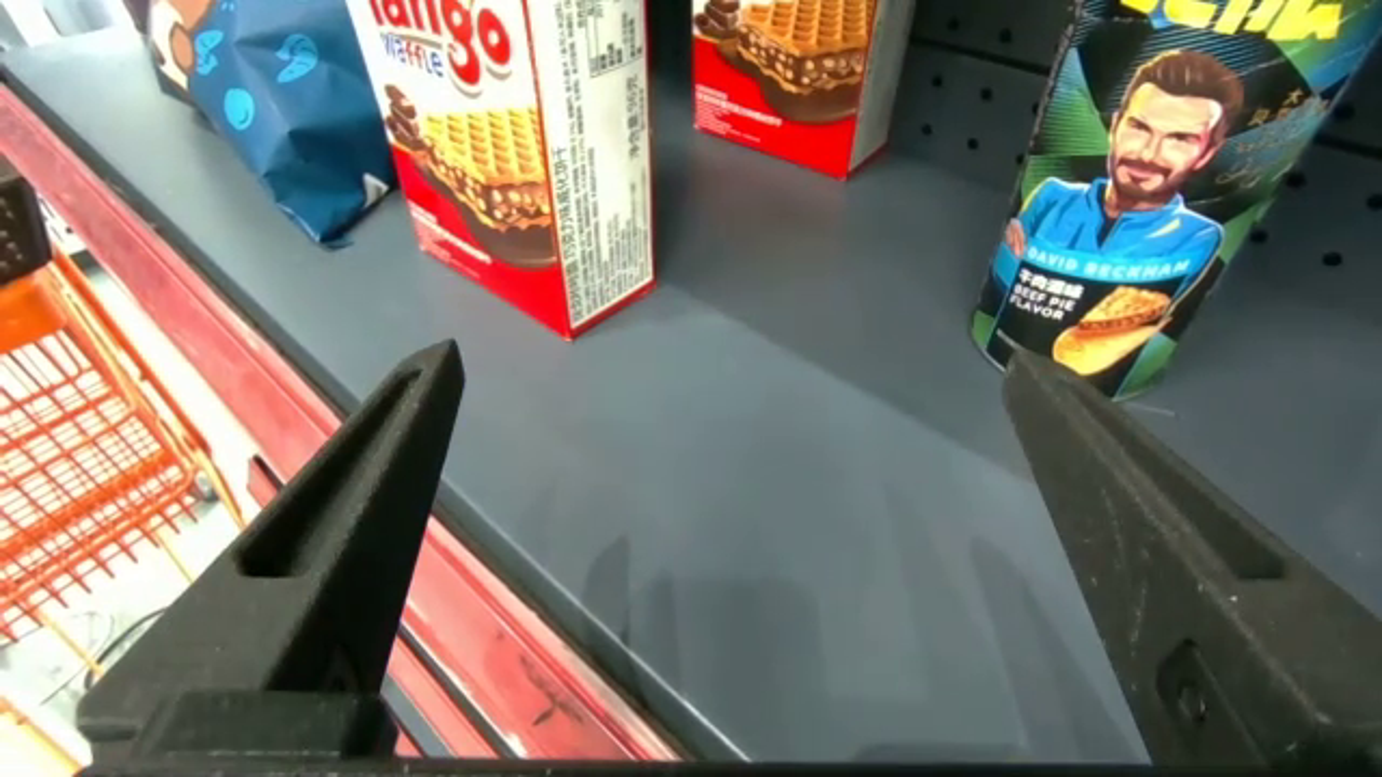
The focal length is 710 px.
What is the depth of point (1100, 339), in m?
0.253
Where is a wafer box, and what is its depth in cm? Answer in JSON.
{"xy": [510, 76], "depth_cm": 23.0}
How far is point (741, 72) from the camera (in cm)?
36.9
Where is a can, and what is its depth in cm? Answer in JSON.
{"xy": [1197, 83], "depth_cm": 19.0}
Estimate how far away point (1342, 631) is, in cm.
7.2
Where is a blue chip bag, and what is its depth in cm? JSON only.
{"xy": [255, 57], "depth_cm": 30.6}
